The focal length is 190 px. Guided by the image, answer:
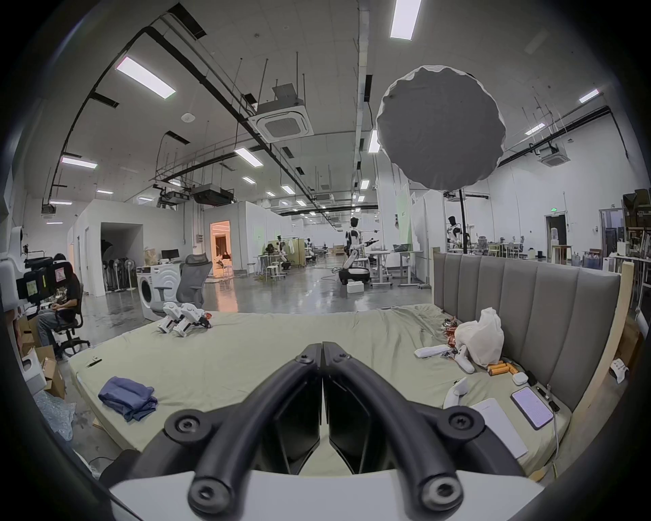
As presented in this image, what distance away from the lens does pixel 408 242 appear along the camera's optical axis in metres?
3.770

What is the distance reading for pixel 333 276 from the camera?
18.041ft

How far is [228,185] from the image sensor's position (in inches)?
273.88

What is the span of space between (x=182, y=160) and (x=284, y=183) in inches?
178.69

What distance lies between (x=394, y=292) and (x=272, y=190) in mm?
6557

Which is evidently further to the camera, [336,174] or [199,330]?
[336,174]

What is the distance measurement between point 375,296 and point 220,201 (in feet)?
22.437

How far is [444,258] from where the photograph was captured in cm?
99.4

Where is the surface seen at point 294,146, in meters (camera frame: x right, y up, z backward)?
(-1.229, 4.503, -6.668)

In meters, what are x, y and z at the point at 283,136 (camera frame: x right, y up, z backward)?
(-0.863, 2.541, -3.368)

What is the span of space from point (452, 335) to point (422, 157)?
3.455 ft

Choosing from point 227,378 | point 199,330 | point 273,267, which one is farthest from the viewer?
point 273,267

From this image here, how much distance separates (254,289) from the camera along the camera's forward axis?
4633 mm

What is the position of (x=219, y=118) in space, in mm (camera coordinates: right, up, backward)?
(-3212, 4321, -4216)

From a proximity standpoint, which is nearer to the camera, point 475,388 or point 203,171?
point 475,388

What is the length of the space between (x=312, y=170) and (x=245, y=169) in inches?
110.55

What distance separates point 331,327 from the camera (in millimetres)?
1001

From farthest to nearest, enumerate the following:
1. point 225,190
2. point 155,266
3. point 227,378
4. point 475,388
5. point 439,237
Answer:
point 225,190 > point 439,237 > point 155,266 > point 227,378 > point 475,388

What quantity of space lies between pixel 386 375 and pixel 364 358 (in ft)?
0.453

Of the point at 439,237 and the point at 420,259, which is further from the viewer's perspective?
the point at 420,259

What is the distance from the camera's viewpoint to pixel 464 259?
790mm

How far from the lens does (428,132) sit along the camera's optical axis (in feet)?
2.907

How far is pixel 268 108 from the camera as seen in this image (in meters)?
2.607
